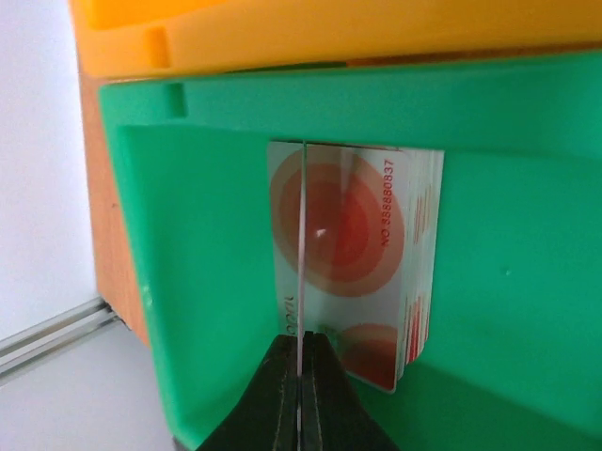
> Compute the depth of the spot at (169, 120) in camera coordinates.
0.079 metres.
> Compute the depth of the spot at (446, 146) in camera coordinates.
0.045 metres.
> Compute the depth of the spot at (76, 131) in camera coordinates.
0.307 metres.
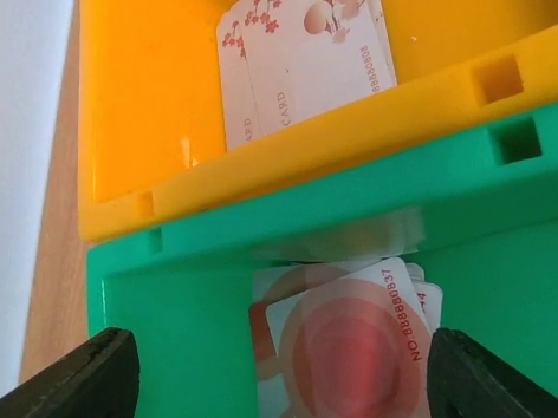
> Compute the depth of the spot at (90, 237) in camera coordinates.
0.140 metres.
> Compute the depth of the spot at (439, 267) in camera coordinates.
0.149 metres.
> Compute the depth of the spot at (492, 74) in camera coordinates.
0.073 metres.
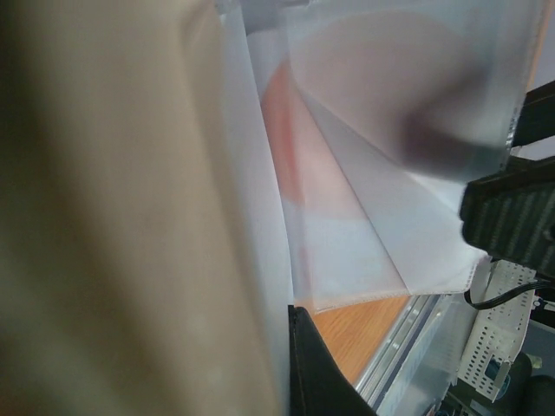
> Compute the depth of the spot at (473, 113) in camera coordinates.
0.082 metres.
> Compute the depth of the spot at (542, 263) in camera coordinates.
0.072 metres.
> Compute the depth of the spot at (116, 21) in camera coordinates.
0.056 metres.
